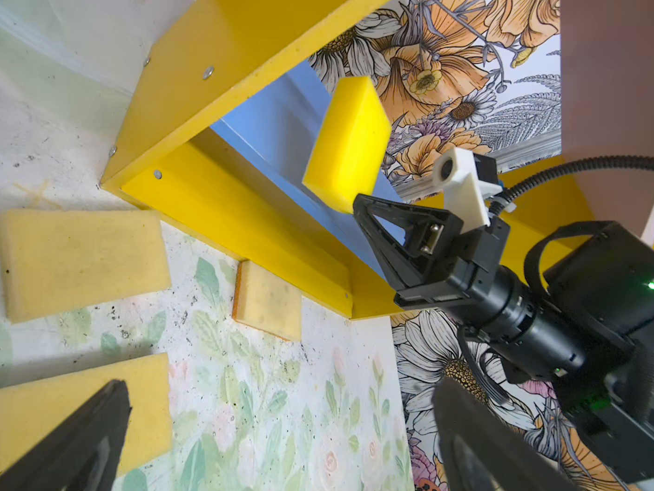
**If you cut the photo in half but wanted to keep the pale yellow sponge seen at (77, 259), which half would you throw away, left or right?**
Right.

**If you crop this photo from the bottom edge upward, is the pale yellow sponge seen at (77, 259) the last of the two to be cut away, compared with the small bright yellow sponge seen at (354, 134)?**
No.

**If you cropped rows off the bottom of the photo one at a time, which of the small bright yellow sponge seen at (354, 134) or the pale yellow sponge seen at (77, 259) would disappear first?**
The pale yellow sponge.

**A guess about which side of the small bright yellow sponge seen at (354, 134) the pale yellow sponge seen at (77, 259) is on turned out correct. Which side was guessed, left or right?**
Left.

